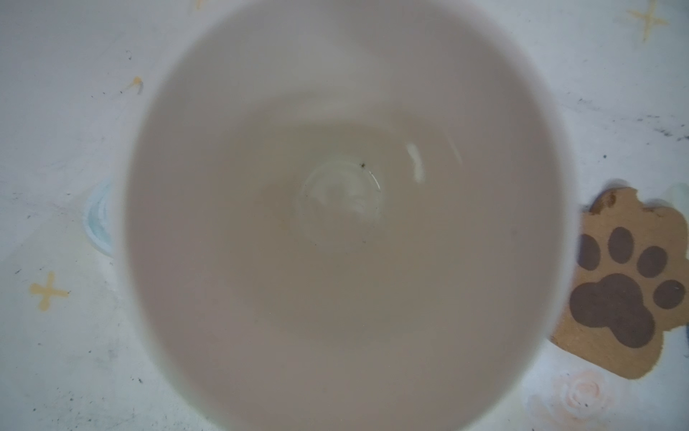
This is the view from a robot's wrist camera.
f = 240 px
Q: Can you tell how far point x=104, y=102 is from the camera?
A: Approx. 162 mm
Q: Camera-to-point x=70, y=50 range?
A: Approx. 162 mm
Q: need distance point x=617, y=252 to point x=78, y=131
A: Approx. 382 mm
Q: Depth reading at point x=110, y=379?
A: Approx. 162 mm
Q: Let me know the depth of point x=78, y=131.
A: Approx. 162 mm
